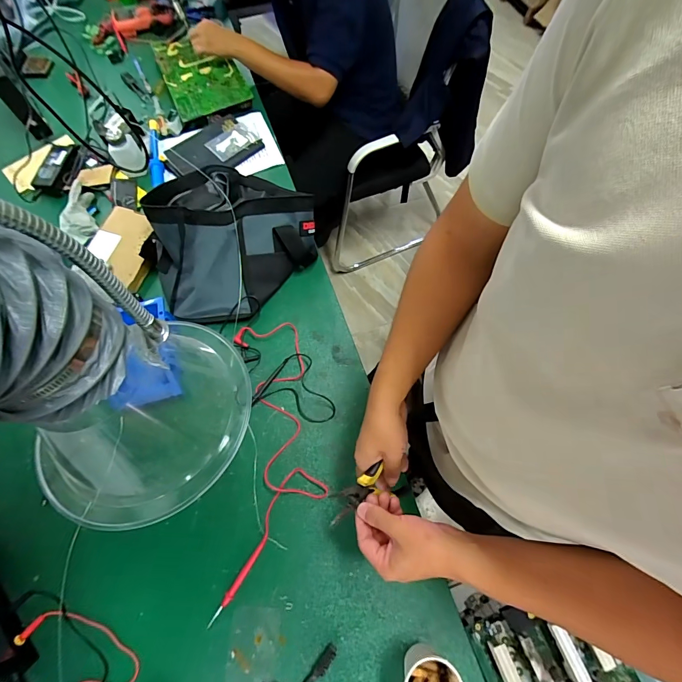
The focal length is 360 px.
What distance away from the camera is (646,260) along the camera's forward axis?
0.577 ft

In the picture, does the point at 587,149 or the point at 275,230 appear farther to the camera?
the point at 275,230

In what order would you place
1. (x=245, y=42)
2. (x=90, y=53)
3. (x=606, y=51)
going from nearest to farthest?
(x=606, y=51), (x=245, y=42), (x=90, y=53)

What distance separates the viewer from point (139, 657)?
52.9 centimetres

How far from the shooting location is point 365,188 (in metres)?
1.33

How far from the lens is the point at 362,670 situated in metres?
0.52

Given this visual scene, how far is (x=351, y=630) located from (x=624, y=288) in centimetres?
58.9

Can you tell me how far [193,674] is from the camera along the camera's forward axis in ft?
1.73

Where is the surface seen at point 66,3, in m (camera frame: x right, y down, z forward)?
(-0.877, -1.079, 1.165)

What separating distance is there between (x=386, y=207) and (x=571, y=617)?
5.648 feet

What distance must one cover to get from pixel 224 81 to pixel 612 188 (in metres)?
1.10

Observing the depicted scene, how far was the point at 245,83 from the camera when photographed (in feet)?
3.23

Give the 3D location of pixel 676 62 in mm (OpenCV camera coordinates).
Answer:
(146, -121, 159)

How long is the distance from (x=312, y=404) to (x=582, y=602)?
454 mm

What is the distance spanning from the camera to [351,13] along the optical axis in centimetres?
92.7

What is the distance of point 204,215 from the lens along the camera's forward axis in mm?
734

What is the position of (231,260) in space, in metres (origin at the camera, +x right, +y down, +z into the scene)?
(-0.225, -0.164, 0.749)

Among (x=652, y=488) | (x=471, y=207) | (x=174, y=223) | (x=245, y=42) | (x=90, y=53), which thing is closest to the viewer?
(x=652, y=488)

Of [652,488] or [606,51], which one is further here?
[652,488]

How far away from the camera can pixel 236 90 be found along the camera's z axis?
0.97 meters

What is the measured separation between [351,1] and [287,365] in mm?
926

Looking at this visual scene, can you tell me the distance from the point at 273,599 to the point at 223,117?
41.98 inches

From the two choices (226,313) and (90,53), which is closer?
(226,313)
